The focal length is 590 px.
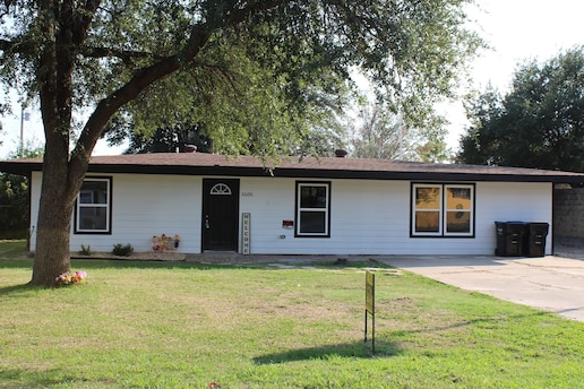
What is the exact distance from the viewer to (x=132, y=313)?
8.58 m

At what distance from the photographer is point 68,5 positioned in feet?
31.7

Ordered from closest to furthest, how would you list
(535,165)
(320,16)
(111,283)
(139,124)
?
1. (320,16)
2. (111,283)
3. (139,124)
4. (535,165)

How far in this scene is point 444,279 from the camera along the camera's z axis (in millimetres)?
13352

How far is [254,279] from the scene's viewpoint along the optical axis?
40.5 ft

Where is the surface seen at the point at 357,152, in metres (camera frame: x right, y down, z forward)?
(4.82, -3.15, 43.54)

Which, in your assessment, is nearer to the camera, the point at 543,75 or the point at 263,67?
the point at 263,67

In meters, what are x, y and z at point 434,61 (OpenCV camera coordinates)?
(2.16, -2.02, 8.92)

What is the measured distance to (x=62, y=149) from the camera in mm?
10789

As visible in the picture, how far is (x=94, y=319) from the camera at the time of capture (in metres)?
8.13

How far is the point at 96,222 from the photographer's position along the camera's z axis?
17845 mm

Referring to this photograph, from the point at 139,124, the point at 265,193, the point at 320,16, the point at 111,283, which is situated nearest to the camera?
the point at 320,16

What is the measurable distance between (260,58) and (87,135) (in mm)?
3491

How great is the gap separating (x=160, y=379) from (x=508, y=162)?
28409 millimetres

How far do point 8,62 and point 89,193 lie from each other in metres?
7.71

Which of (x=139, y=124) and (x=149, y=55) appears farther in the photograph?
(x=139, y=124)

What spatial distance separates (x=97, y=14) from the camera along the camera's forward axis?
11571 mm

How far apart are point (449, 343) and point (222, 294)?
4553mm

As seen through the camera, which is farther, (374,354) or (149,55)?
(149,55)

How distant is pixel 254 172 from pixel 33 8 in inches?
349

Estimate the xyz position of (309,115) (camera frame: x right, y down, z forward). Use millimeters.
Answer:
(319, -1431, 10680)

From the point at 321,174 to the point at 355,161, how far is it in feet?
11.6

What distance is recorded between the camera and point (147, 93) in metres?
12.8
